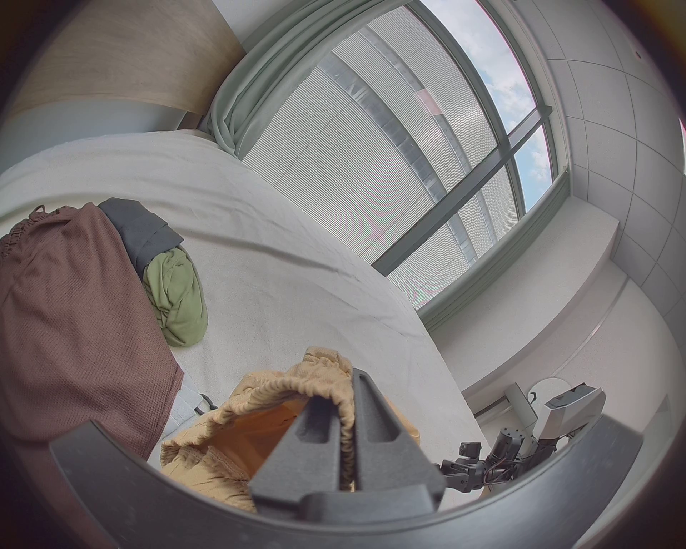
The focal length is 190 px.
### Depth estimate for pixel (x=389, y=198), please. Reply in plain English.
From where the picture was taken, pixel (x=389, y=198) is about 1.264 meters away.

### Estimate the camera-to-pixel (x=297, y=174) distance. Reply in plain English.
From the lens, pixel (x=297, y=174) is about 1.042 meters away.

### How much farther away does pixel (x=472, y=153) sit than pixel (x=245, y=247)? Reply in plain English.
The depth of pixel (x=472, y=153) exceeds that of pixel (x=245, y=247) by 0.719 meters.

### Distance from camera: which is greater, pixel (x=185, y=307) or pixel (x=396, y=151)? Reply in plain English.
Between pixel (x=185, y=307) and pixel (x=396, y=151), the one lying at greater depth is pixel (x=396, y=151).

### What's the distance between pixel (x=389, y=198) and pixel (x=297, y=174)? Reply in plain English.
A string stretched from pixel (x=389, y=198) to pixel (x=297, y=174) would measure 0.659 meters.

